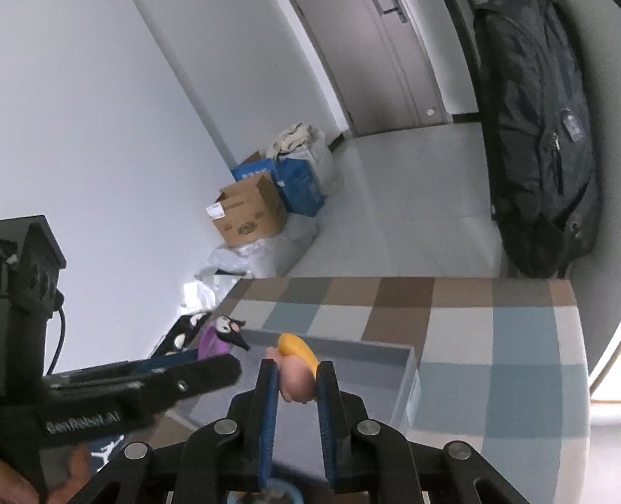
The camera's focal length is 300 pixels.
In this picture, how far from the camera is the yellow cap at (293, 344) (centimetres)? approx. 12.6 centimetres
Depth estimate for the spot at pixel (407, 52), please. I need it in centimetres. approx. 180.1 centimetres
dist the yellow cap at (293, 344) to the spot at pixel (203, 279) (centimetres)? approx. 110.4 centimetres
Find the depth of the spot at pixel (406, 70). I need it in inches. approx. 75.2 inches
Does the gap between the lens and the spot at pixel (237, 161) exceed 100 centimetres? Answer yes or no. yes
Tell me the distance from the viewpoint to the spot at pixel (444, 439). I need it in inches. approx. 6.5 inches
